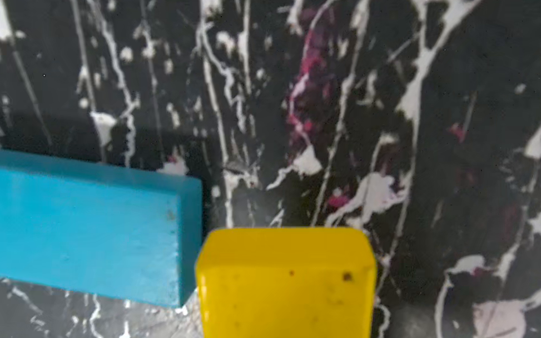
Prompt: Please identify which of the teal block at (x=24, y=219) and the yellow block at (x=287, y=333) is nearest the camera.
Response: the yellow block

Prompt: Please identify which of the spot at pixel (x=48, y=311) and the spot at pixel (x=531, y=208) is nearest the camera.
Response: the spot at pixel (x=531, y=208)

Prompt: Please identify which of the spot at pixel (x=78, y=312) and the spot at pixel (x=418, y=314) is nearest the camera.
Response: the spot at pixel (x=418, y=314)

